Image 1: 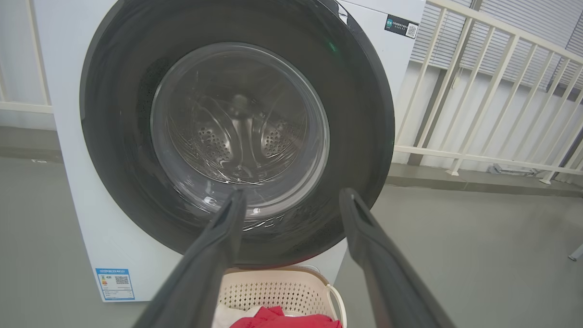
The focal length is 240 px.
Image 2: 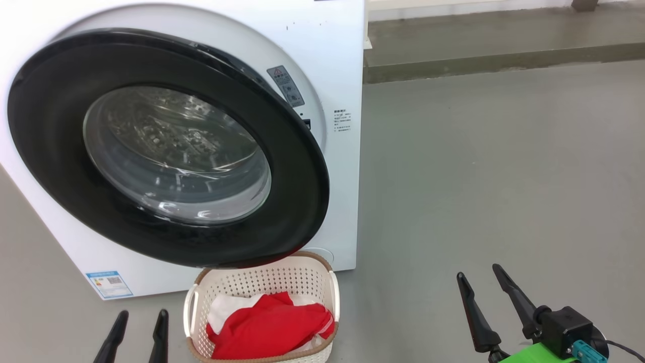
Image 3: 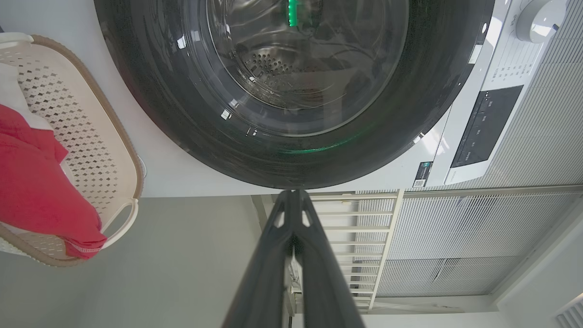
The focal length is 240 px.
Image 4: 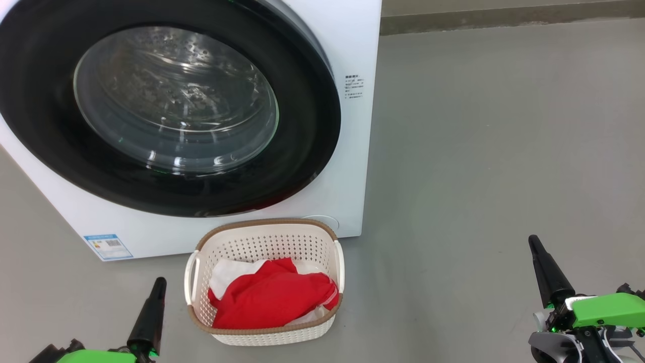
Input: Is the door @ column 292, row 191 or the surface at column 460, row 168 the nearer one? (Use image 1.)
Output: the door @ column 292, row 191
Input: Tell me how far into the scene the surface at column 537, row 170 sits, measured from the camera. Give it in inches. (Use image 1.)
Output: Depth: 71.4 in.
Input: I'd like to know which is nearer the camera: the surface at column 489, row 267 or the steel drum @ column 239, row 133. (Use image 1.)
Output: The steel drum @ column 239, row 133 is nearer.
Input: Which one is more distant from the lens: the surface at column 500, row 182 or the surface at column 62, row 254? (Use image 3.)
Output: The surface at column 500, row 182 is the more distant one.
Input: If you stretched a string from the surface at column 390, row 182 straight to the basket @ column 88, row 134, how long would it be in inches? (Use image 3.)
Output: Roughly 21.3 in.
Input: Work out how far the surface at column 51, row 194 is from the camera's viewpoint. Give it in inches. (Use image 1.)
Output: Estimated at 31.0 in.
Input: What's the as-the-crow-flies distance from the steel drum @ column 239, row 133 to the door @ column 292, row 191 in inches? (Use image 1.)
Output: About 6.5 in.
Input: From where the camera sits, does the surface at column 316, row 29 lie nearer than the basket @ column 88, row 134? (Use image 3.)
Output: Yes
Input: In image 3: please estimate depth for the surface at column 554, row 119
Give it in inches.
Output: It's about 51.4 in away.
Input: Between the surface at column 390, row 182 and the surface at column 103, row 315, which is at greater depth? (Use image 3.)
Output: My answer is the surface at column 103, row 315.
